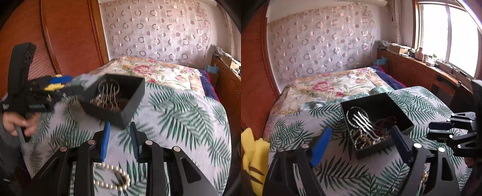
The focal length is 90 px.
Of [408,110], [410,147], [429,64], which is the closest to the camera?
[410,147]

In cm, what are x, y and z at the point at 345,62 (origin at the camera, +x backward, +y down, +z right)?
(-190.0, -89.7, -35.9)

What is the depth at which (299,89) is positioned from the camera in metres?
0.912

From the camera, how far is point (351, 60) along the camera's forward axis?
1911mm

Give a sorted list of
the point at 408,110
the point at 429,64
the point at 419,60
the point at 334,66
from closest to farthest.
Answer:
1. the point at 408,110
2. the point at 429,64
3. the point at 419,60
4. the point at 334,66

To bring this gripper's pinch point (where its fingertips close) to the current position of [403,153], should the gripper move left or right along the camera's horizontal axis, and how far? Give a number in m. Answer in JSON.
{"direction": "right", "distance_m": 0.039}

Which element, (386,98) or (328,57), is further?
(328,57)

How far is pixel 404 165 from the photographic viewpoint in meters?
0.149

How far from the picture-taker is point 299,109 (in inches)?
22.71

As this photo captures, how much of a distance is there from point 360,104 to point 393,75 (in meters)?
1.750

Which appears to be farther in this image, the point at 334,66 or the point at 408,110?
the point at 334,66

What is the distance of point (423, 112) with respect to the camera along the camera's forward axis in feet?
0.881

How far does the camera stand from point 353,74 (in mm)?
1236

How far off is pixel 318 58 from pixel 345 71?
844 millimetres

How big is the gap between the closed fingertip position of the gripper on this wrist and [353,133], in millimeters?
73

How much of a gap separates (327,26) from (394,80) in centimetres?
163.8

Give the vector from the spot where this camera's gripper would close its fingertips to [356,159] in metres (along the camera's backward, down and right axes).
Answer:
(-0.038, 0.083, -0.011)

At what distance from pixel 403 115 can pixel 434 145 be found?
13.5 centimetres

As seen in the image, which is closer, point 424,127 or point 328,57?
point 424,127

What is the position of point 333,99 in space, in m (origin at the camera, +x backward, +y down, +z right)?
(-0.781, -0.027, -0.245)

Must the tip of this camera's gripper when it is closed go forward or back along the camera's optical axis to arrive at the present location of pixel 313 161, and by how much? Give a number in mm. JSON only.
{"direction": "back", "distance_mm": 74}

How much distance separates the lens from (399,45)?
4.960 ft

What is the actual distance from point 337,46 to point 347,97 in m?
1.435

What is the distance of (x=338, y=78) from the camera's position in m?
1.153

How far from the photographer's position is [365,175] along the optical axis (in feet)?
0.462

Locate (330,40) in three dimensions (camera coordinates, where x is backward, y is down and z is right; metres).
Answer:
(-1.491, -1.245, -0.614)

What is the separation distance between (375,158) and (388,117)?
0.380 ft
